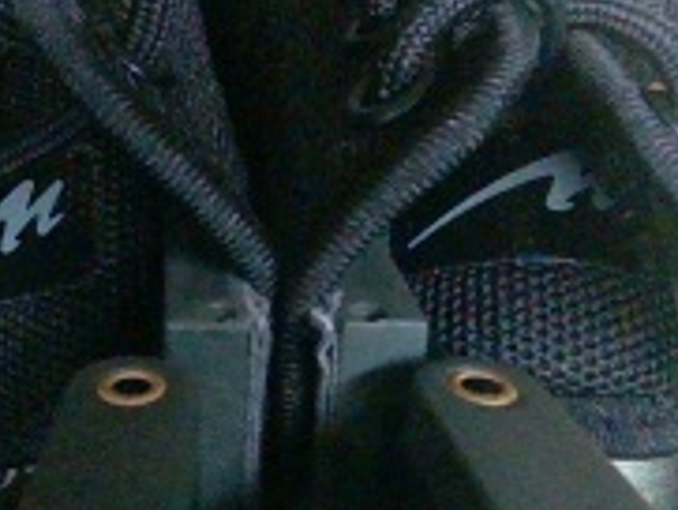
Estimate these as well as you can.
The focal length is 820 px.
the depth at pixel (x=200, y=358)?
Approx. 81 millimeters
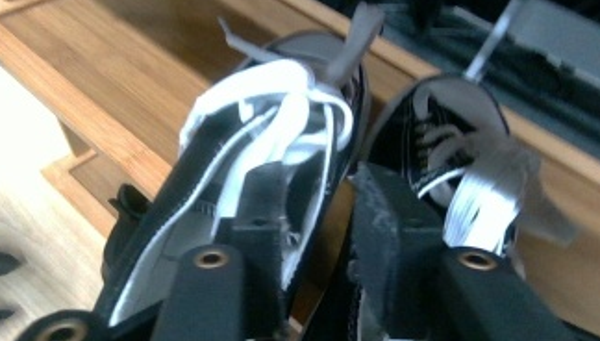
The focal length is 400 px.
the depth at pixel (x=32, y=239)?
Approx. 372 millimeters
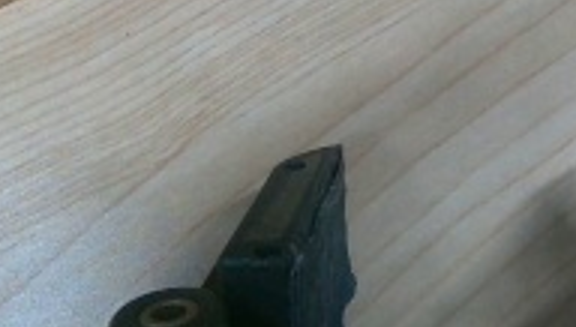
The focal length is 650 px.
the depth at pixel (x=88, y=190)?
Approx. 123 millimeters
